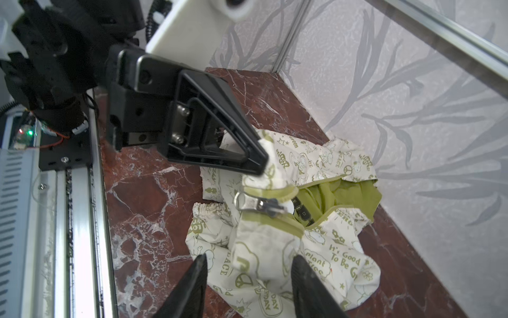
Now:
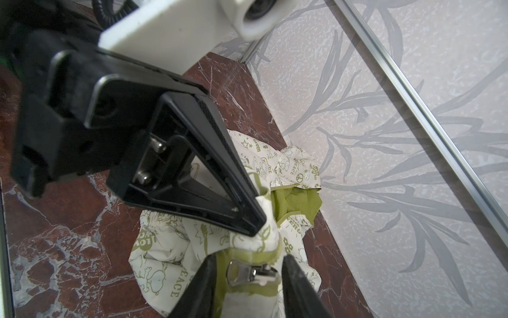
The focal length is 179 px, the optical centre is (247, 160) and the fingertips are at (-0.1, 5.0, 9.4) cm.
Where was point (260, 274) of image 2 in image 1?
[267, 205]
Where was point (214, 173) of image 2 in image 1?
[223, 125]
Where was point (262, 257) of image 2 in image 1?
[271, 194]
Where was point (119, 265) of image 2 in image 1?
[179, 246]
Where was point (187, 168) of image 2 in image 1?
[210, 137]
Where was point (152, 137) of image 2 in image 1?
[178, 103]
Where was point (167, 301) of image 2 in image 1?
[218, 278]
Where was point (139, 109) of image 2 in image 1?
[168, 84]
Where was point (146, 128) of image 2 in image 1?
[174, 97]
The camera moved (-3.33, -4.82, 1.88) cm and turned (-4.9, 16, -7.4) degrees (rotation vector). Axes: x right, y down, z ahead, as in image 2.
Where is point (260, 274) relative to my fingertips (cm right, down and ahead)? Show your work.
In image 1: (267, 205)
Lens distortion: small
Corrected for the turn = (267, 205) rotated by (4.9, -16, 7.4) degrees = (212, 188)
Disparity in y = 188 - 274 = -86 px
Pixels from centre = 188 - 160 = 28 px
Depth = (focal length * move down - pixels from centre * move ahead) / disparity = (179 * (-4.82) - 28 * 1.88) / (-86) = (-862.78 - 52.64) / (-86) = -915.42 / (-86) = 10.6 cm
Right of the camera ~ 0.8 cm
Down from the camera ~ 6.3 cm
Offset = (right, down, depth) - fingertips = (0.8, 6.3, 10.6) - (-0.1, 5.0, 9.4) = (0.9, 1.3, 1.2) cm
Is that point where the fingertips would close? maybe
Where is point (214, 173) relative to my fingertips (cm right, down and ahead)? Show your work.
In image 1: (223, 125)
Lens distortion: small
Corrected for the turn = (223, 125) rotated by (4.9, -16, 7.4) degrees = (174, 99)
Disparity in y = 99 - 173 = -74 px
Pixels from centre = 99 - 160 = -61 px
Depth = (focal length * move down - pixels from centre * move ahead) / disparity = (179 * (-4.82) - (-61) * 1.88) / (-74) = (-862.78 - (-114.68)) / (-74) = -748.1 / (-74) = 10.1 cm
Right of the camera = (x - centre x) * depth / focal length = (214 - 247) * 10.1 / 179 = -1.9 cm
Down from the camera = (y - centre y) * depth / focal length = (173 - 160) * 10.1 / 179 = 0.7 cm
Offset = (right, down, depth) - fingertips = (-1.9, 0.7, 10.1) - (-0.1, 5.0, 9.4) = (-1.8, -4.3, 0.7) cm
Is that point where the fingertips would close? no
